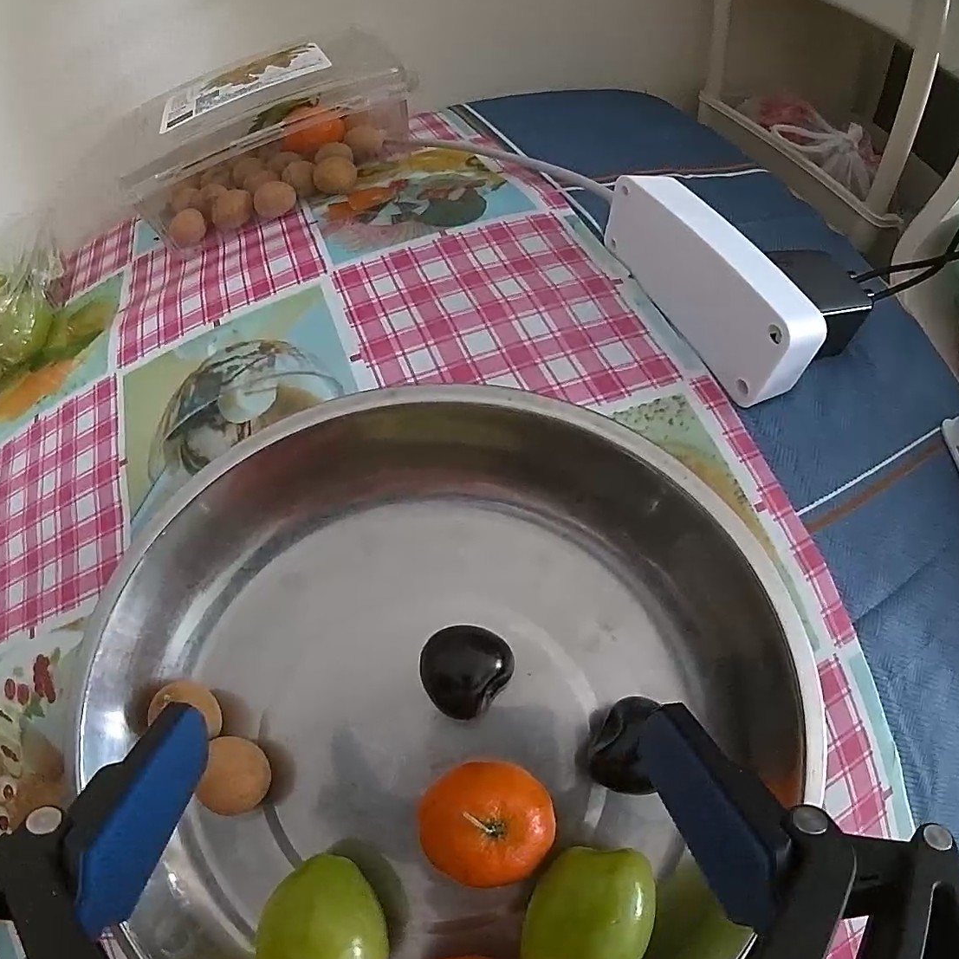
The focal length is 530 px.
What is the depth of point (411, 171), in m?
0.276
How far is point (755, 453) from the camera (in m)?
0.181
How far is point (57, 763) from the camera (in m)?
0.176
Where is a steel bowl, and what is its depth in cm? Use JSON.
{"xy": [296, 577], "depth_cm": 18.5}
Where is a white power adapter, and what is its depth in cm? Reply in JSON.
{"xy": [754, 327], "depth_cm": 16.2}
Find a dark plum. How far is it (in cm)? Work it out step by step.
Location: (465, 664)
Endpoints: (434, 703), (491, 631)
Span in pixels = √((491 - 434)² + (703 - 631)²) = 92 px
Physical span ≈ 2.7 cm
Depth = focal length × physical span / span in pixels = 530 × 2.7 / 92 = 15.6 cm
